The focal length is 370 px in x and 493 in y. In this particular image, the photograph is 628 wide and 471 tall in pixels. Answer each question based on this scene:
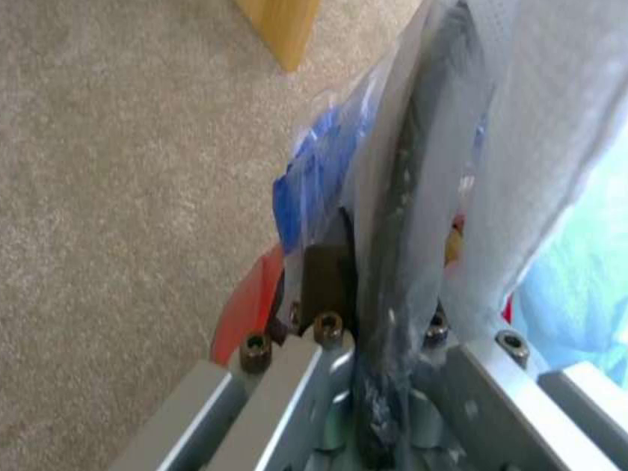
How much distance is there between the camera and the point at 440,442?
0.095 metres

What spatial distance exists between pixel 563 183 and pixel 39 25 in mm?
613

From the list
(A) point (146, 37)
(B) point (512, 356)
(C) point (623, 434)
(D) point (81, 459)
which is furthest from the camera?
(A) point (146, 37)

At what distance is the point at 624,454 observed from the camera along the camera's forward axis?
0.063m

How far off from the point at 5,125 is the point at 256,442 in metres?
0.500

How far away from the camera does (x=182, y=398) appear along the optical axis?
2.95 inches

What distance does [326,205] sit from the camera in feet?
0.433

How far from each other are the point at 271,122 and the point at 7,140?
32.5 cm

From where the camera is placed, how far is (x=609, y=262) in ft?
0.353

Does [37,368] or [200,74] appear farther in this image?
[200,74]

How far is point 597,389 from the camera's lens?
0.236ft

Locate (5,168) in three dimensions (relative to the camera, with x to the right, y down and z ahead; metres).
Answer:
(-0.332, -0.054, 0.399)

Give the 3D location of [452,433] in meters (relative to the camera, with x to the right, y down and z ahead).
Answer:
(0.034, 0.036, 0.088)

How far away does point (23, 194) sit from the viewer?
39.6 centimetres

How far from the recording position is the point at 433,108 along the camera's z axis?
83 millimetres

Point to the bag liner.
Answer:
(395,216)

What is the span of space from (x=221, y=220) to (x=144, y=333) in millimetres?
141

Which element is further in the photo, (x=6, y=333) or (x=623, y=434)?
(x=6, y=333)
